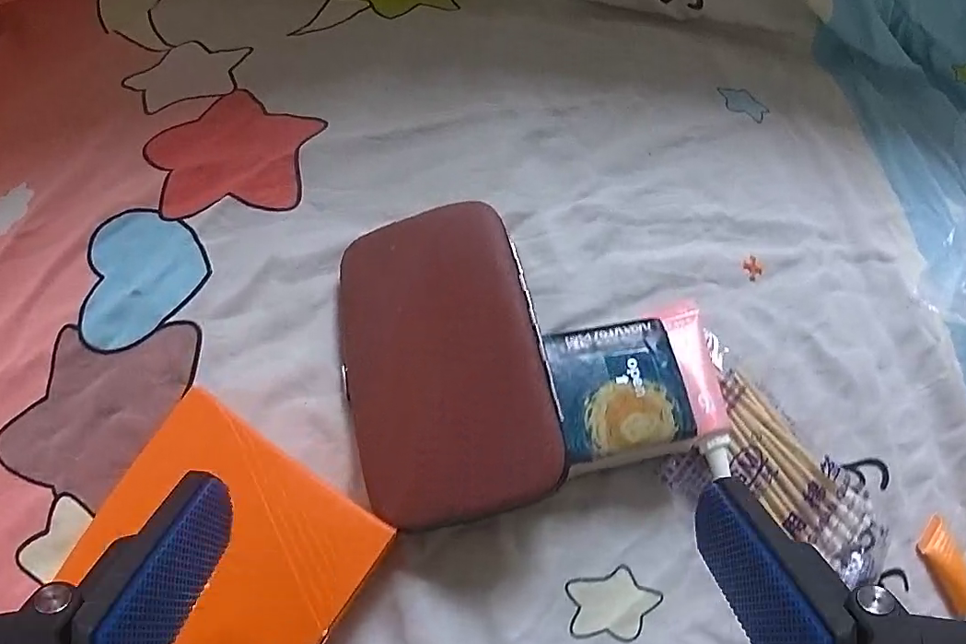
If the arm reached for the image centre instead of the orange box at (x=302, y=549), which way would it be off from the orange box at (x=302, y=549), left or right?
Right.
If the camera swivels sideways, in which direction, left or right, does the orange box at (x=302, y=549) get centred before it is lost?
Left.
